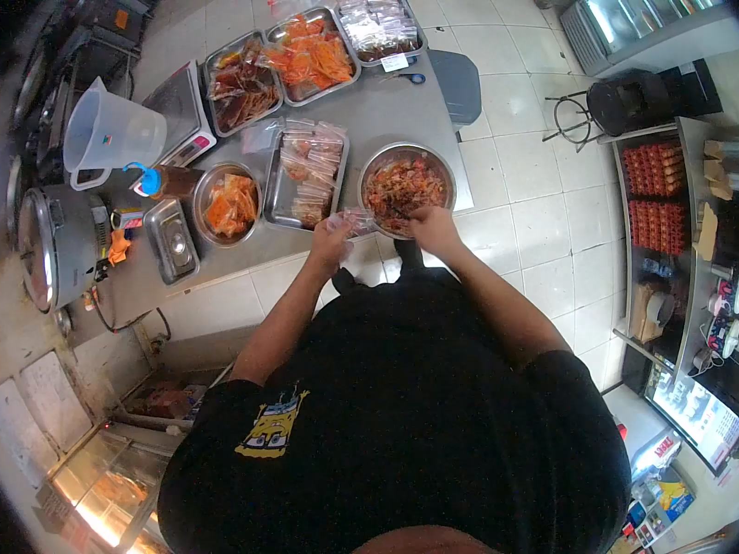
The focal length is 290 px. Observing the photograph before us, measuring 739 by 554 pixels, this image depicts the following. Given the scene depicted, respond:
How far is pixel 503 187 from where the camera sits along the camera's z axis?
140.5 cm

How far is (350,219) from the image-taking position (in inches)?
20.50

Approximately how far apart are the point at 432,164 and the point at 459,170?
0.234 feet

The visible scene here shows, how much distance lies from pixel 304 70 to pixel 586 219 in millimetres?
1795

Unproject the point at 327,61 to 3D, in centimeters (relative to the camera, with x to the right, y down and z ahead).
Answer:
(-10.9, -51.9, 53.3)

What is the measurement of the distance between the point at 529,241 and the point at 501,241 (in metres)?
0.182

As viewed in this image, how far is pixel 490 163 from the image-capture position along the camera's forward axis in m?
1.376

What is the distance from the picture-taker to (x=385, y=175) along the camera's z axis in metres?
0.634

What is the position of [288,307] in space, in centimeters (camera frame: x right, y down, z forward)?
(-14.4, 5.4, 49.0)

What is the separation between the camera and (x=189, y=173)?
0.623m

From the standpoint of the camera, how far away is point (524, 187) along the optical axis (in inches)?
54.85

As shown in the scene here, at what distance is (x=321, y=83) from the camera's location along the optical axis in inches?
23.28

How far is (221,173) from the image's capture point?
0.603m

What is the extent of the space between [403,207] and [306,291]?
0.309m

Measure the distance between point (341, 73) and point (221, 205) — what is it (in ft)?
1.435

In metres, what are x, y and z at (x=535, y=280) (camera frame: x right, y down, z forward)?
(1.008, 0.023, 1.514)

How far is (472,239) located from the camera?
147.7 cm

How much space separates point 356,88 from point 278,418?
2.328 ft
